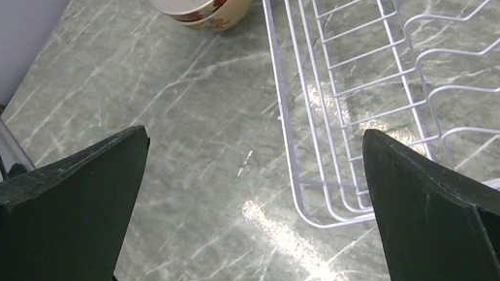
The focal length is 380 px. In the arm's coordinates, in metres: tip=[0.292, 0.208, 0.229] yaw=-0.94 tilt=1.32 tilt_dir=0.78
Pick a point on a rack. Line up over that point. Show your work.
Rack: at (417, 15)
Where the gripper would land: (388, 201)
Offset right in the image ≈ 0.048 m
Offset up in the image ≈ 0.169 m
Image right, in the arm's axes = (cos(yaw), sin(yaw)) = (cos(-0.94), sin(-0.94)) = (0.590, -0.808)
Image up, in the arm's axes = (-sin(yaw), cos(yaw)) = (0.808, 0.590)
Move = offset right × image right + offset up × image up = 0.048 × (0.590, -0.808) + 0.169 × (0.808, 0.590) = (0.165, 0.061) m
New position = tip + move = (0.292, 0.208) + (0.165, 0.061) = (0.457, 0.269) m
Distance to move = √(0.165² + 0.061²) = 0.176 m
Lined up before moving (within 0.02 m)? 0.176 ≥ 0.02, so no
